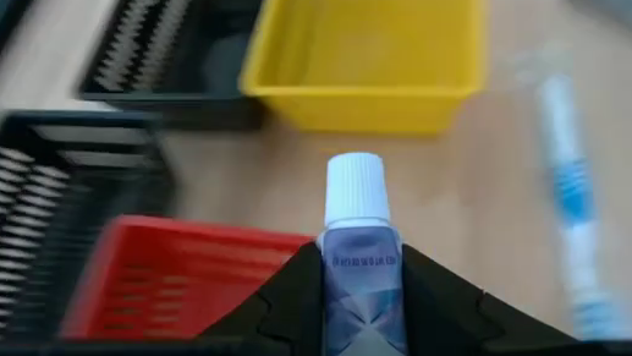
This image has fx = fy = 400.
[request] what is distance of the white tube near (357, 272) to the camera
[a] 17.4cm
[b] 8.4cm
[reply] [b]
[request] what is distance of the red basket near (177, 277) to the camera
[a] 12.3cm
[b] 35.8cm
[c] 7.2cm
[d] 21.0cm
[reply] [d]
[request] what is distance of point (383, 242) to the camera
[a] 8.7cm
[b] 30.8cm
[c] 13.3cm
[d] 20.2cm
[reply] [a]
[request] what is distance of point (426, 83) to the camera
[a] 9.9cm
[b] 24.7cm
[c] 39.0cm
[d] 15.6cm
[reply] [b]
[request] what is distance of point (569, 233) to the camera
[a] 68.6cm
[b] 19.2cm
[c] 129.5cm
[d] 36.3cm
[reply] [b]
[request] what is distance of point (341, 258) to the camera
[a] 17.3cm
[b] 4.3cm
[c] 2.1cm
[d] 8.6cm
[reply] [d]
